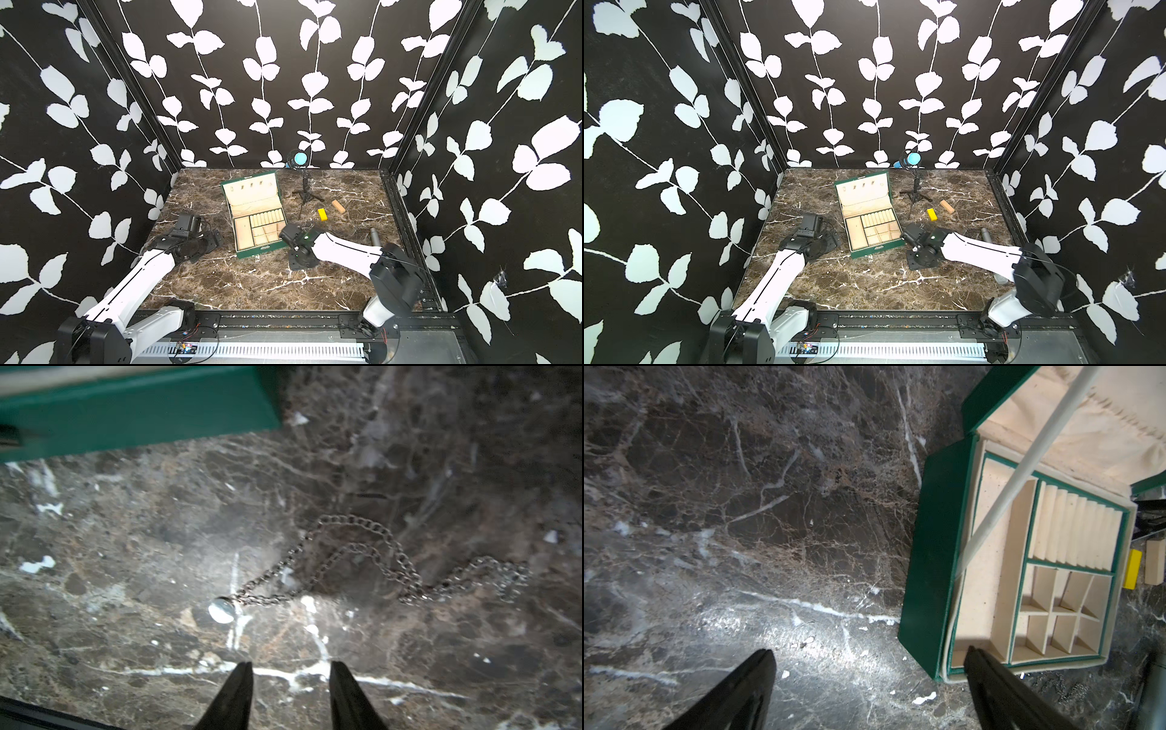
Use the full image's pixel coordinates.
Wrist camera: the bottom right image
Q1. What lateral correction lines the TCP up with the box at (927, 555) (centimetres)? Roughly is fine.
A1. 5 centimetres to the right.

Q2. Please estimate how far the box at (927, 555) lies ahead of the gripper tips along its pointing axis. Give it in centimetres. Roughly is fine.
A2. 9 centimetres in the pointing direction.

